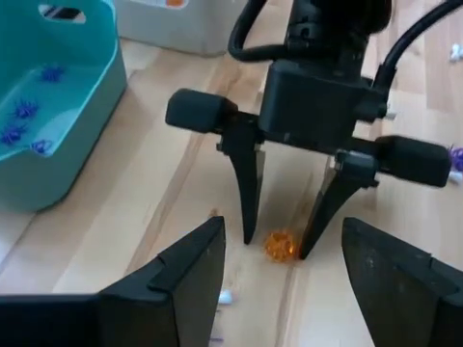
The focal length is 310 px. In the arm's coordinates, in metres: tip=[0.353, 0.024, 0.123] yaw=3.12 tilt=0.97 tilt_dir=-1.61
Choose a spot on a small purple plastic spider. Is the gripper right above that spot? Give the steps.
Small purple plastic spider: pixel (27, 107)
Where the gripper would land: (268, 314)
Gap right in the picture ≈ -0.240 m
Gap up in the picture ≈ 0.193 m
Picture right, in the arm's axes = (cos(yaw), sin(yaw)) = (cos(3.12), sin(3.12)) = (-1.000, 0.022)
Picture up, in the arm's axes = (-sin(yaw), cos(yaw)) = (-0.022, -1.000)
Move = gap right × picture right + gap up × picture up = -0.240 × (-1.000, 0.022) + 0.193 × (-0.022, -1.000) = (0.236, -0.198) m
New position = tip + move = (0.353, 0.024) + (0.236, -0.198) = (0.589, -0.174) m
Length of the move = √(0.236² + (-0.198)²) = 0.308 m
Lined up (within 0.02 m)? 0.308 ≥ 0.02, so no
